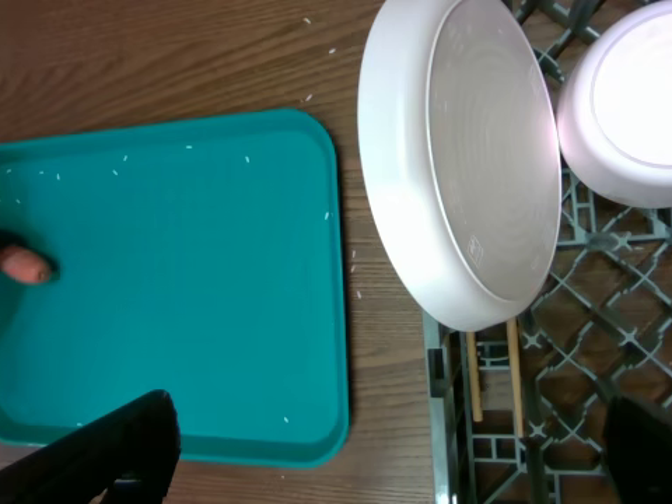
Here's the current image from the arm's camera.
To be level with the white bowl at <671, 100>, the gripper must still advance 174mm.
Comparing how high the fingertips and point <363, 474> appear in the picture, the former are higher.
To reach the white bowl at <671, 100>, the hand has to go right.
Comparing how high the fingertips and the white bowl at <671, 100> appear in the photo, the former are lower.
